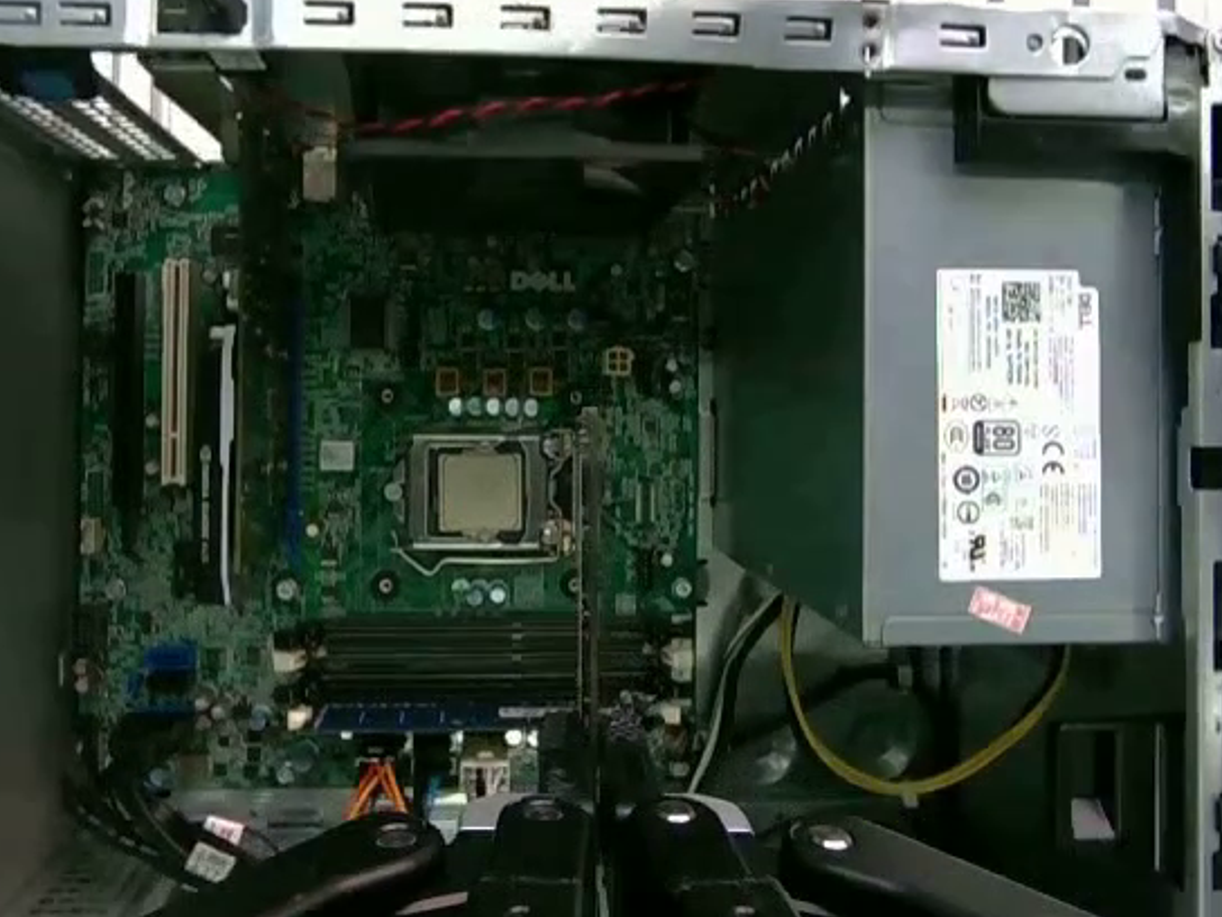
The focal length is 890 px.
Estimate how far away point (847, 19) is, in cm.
20.6
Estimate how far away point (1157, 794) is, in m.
0.22
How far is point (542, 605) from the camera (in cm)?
35.8
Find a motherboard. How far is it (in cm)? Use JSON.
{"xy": [371, 466], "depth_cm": 35.4}
